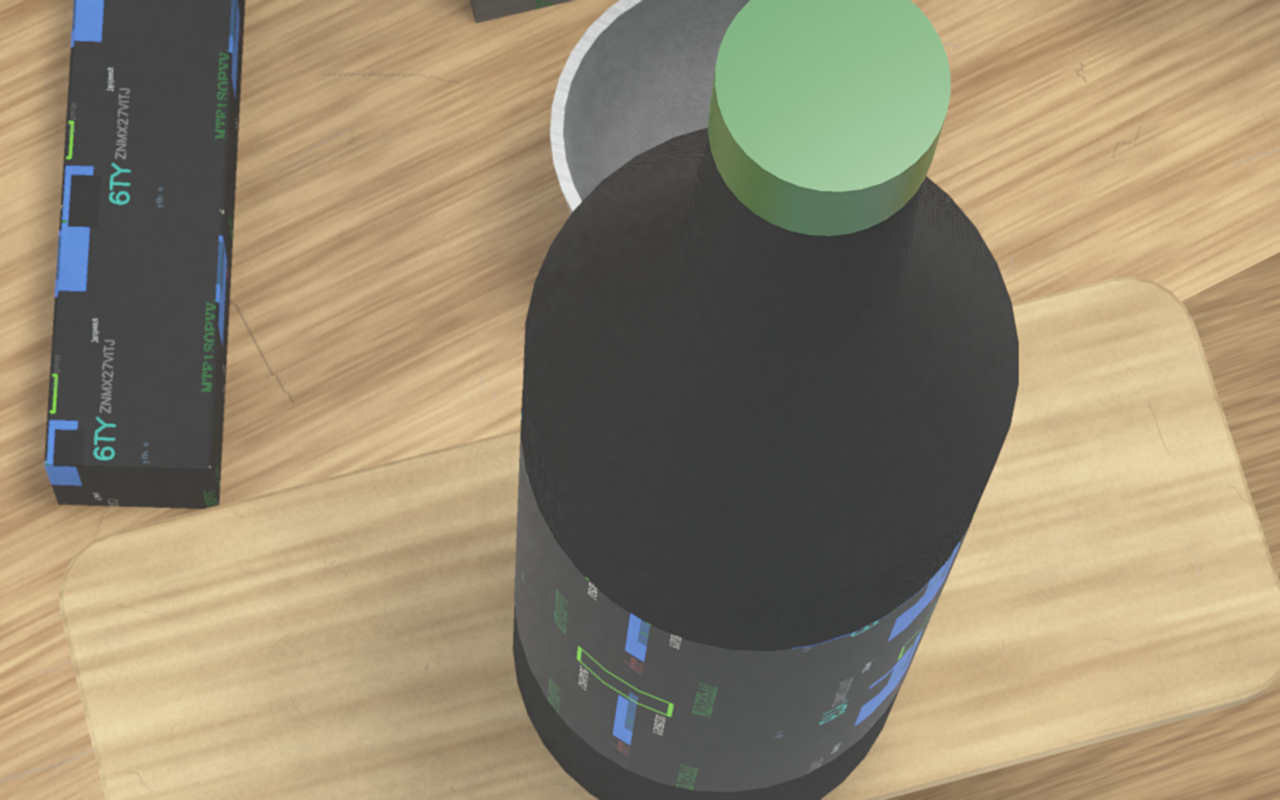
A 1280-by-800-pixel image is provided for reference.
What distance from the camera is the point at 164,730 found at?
0.818 meters

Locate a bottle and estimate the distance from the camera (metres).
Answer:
(757,420), 0.608 metres

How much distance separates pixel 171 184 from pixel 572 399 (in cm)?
44.5

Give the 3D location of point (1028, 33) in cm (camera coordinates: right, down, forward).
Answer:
(10.3, -9.7, 112.5)

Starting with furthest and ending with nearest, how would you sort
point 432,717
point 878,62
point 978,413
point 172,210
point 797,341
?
point 172,210
point 432,717
point 978,413
point 797,341
point 878,62

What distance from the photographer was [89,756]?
1.059m

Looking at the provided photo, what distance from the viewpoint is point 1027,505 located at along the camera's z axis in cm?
83.8

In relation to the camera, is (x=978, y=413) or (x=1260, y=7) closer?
(x=978, y=413)

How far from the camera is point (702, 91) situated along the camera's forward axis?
1075 mm

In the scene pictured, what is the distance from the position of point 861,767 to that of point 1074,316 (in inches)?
4.02

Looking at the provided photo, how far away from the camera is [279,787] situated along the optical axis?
0.816 meters

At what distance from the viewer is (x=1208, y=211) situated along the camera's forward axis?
111.2 cm

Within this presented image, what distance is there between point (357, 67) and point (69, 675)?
0.584ft

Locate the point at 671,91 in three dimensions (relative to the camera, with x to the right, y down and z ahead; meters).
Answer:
(0.008, -0.078, 1.071)

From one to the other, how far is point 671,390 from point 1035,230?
20.03 inches

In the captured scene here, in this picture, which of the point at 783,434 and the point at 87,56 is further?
the point at 87,56

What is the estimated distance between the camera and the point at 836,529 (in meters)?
0.628

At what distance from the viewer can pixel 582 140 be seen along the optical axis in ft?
3.424
